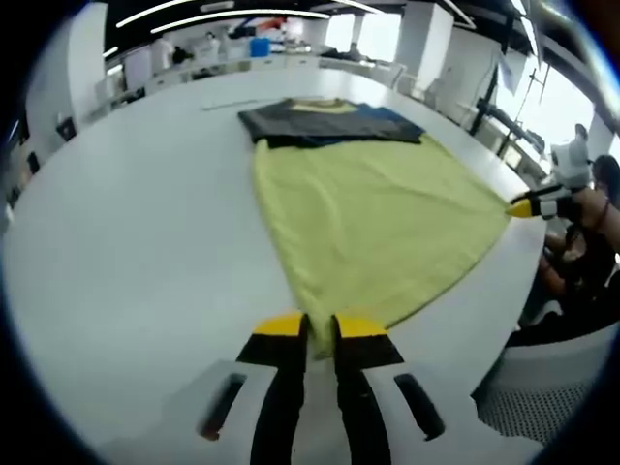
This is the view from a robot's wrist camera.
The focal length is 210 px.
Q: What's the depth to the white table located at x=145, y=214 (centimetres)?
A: Approximately 15.4 centimetres
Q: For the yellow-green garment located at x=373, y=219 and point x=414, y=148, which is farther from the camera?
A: Point x=414, y=148
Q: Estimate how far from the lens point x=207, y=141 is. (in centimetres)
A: Approximately 24.5 centimetres
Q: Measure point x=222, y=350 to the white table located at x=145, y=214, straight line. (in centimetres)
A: Approximately 15.5 centimetres
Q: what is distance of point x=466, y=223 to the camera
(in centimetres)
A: Approximately 19.4 centimetres
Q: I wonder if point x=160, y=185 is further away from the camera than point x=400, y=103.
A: Nope
